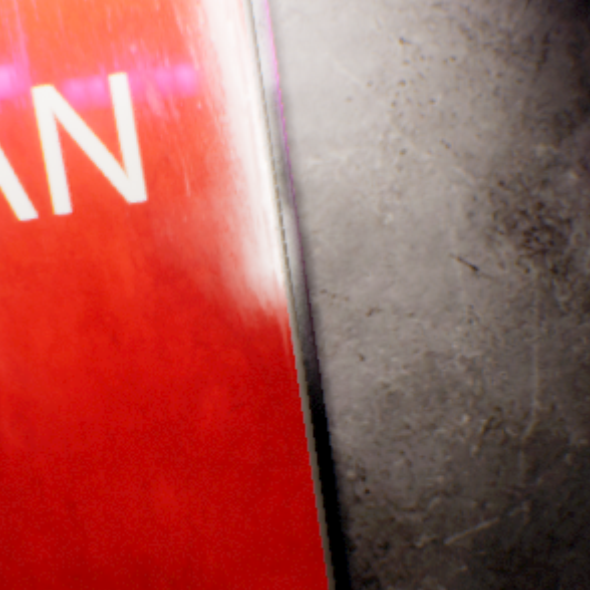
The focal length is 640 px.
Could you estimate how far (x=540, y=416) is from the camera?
11.3 feet

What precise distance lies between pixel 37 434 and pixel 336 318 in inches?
61.3

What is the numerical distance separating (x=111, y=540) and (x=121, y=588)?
206 millimetres

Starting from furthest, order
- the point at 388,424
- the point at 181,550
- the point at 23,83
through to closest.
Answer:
1. the point at 388,424
2. the point at 181,550
3. the point at 23,83

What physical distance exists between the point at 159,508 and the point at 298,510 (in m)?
0.55

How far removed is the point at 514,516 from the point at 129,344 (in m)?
2.25

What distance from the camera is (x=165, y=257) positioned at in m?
2.42

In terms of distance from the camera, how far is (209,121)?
7.96ft

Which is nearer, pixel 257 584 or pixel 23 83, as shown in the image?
pixel 23 83

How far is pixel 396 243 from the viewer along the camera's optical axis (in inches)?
129

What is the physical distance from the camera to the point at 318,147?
3185mm

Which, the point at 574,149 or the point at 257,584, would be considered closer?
the point at 257,584

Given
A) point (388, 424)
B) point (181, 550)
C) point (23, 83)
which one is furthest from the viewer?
point (388, 424)

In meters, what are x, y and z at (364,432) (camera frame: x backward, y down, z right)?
(-3.29, 0.71, 0.33)

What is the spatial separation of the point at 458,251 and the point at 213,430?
1.58 m

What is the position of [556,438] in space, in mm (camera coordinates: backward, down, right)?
(-3464, 751, 1309)

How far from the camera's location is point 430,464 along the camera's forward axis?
3.35 m

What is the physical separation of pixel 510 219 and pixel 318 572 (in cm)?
193

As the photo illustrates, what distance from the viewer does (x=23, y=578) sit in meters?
2.37

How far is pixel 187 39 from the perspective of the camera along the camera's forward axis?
7.87 ft

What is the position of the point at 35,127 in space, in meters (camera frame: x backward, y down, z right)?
(-2.31, -0.62, -0.97)

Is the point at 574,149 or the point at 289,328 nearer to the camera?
the point at 289,328

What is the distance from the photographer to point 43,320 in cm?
234
